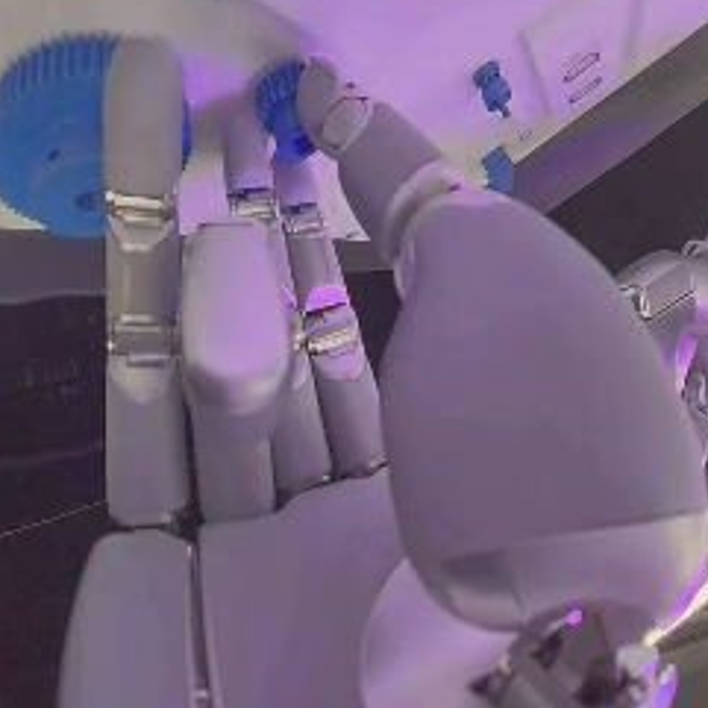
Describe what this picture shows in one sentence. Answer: A grey robotic hand with jointed fingers reaches over a pale surface, holding a small blue gear near a larger blue gear, with a few other small blue parts nearby.
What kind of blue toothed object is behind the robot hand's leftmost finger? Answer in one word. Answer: Gear
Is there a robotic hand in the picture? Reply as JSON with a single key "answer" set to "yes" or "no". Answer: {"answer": "yes"}
What is the depth value of the point at x=83, y=354? Answer: 59.7 cm
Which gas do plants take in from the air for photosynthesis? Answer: Carbon dioxide
